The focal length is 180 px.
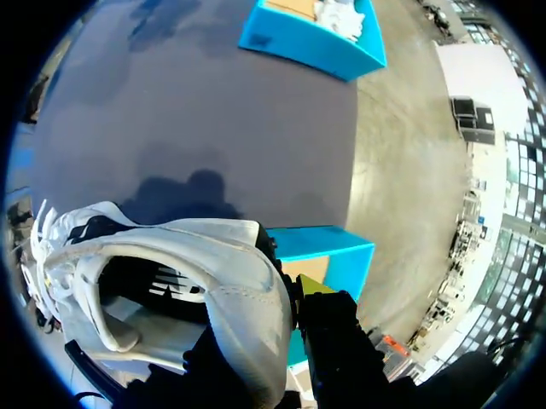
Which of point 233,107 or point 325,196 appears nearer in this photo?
point 233,107

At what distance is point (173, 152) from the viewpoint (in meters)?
0.275

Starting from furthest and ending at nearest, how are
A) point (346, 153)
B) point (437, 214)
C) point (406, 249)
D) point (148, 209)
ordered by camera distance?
point (437, 214) > point (406, 249) > point (346, 153) > point (148, 209)

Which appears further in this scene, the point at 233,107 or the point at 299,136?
the point at 299,136

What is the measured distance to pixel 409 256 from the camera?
7.915 feet

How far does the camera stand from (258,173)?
353 mm

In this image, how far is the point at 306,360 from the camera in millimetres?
375

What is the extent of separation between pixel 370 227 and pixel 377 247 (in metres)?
0.344

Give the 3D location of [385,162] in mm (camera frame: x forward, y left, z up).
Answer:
(1629, -1049, 495)

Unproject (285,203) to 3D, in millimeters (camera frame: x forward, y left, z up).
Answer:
(391, -1, 14)

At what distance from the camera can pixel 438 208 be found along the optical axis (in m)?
2.675

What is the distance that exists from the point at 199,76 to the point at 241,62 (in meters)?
0.094

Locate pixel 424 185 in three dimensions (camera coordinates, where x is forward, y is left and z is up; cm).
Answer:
(215.7, -216.3, 37.5)

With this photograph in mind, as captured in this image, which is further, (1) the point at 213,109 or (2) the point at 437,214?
(2) the point at 437,214

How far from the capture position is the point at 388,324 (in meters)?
3.045

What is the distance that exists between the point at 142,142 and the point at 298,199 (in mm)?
353

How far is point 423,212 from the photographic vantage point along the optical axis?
2324mm

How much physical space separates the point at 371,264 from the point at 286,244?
201.9cm

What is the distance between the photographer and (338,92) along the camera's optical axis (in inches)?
14.95

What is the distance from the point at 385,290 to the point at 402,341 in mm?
6014

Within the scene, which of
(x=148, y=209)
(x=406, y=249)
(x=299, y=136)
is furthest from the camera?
(x=406, y=249)

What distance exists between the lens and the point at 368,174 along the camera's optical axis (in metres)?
1.559

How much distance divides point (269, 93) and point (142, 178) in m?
0.305
